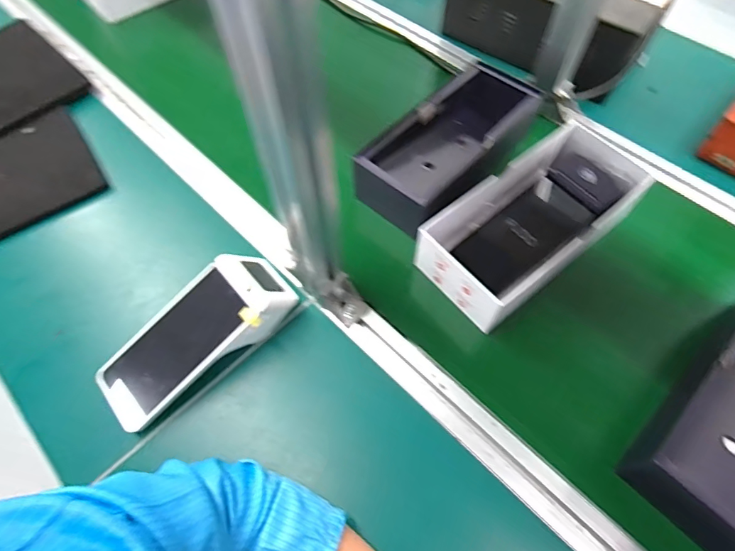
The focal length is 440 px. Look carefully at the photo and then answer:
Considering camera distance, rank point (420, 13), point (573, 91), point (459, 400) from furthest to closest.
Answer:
1. point (420, 13)
2. point (573, 91)
3. point (459, 400)

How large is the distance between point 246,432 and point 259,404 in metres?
0.03

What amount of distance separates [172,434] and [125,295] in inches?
7.02

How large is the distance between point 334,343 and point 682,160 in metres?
0.55

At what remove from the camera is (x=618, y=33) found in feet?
1.95

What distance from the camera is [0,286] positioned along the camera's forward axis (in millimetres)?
526

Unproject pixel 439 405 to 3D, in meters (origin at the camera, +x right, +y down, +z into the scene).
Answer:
(0.074, 0.133, 0.451)

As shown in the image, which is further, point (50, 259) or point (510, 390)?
point (50, 259)

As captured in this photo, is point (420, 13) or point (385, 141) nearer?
point (385, 141)

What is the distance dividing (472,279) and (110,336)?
0.40 metres

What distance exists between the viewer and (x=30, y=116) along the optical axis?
25.48 inches

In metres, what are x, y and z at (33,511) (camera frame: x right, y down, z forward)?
(-0.170, 0.120, 0.225)

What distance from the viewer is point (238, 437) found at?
1.431ft

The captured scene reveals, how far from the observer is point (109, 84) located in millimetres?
730

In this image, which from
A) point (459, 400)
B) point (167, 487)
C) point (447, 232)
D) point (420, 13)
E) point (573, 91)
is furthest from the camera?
point (420, 13)

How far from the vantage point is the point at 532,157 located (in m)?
0.53

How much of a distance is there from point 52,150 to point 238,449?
0.51 m

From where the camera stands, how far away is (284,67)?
0.831ft

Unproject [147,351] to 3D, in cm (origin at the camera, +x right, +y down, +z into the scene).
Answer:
(-22.8, 7.8, 45.9)

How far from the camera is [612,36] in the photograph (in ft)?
1.97

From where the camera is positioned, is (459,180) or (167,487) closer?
(167,487)

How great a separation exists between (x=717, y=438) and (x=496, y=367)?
0.676 feet

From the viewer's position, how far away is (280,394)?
462mm
